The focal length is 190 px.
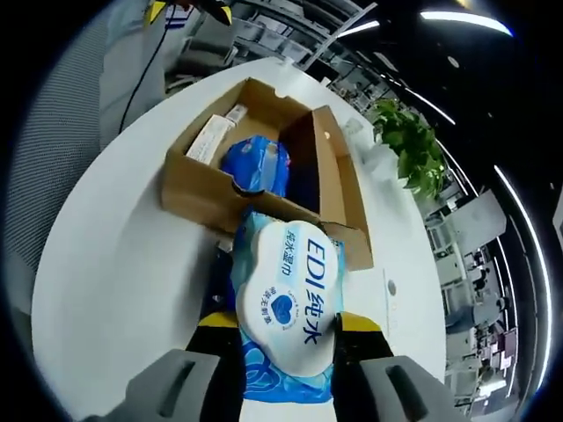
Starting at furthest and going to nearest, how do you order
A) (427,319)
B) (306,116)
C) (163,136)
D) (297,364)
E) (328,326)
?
(427,319), (306,116), (163,136), (328,326), (297,364)

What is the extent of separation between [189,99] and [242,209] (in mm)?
318

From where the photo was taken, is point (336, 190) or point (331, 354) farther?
point (336, 190)

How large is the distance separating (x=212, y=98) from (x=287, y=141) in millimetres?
207

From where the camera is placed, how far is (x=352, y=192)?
36.9cm

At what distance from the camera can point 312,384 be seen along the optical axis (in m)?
0.077

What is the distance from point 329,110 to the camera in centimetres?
34.0

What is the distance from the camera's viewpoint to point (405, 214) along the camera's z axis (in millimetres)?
681

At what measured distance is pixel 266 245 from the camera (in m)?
0.102

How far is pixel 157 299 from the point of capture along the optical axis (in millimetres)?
134

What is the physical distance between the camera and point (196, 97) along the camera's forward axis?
294 mm

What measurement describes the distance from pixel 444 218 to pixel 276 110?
11.347 feet

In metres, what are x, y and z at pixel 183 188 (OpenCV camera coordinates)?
(-0.097, -0.034, 0.145)

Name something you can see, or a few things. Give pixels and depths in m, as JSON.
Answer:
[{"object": "open cardboard shoe box", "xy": [255, 175], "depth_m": 0.189}, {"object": "flat white carton", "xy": [210, 136], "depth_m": 0.178}]

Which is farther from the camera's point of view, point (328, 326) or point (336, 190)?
point (336, 190)

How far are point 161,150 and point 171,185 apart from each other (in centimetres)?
11.8

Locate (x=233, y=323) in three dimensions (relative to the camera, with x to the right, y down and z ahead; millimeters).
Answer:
(-29, 49, 81)

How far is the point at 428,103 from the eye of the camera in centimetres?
367.1
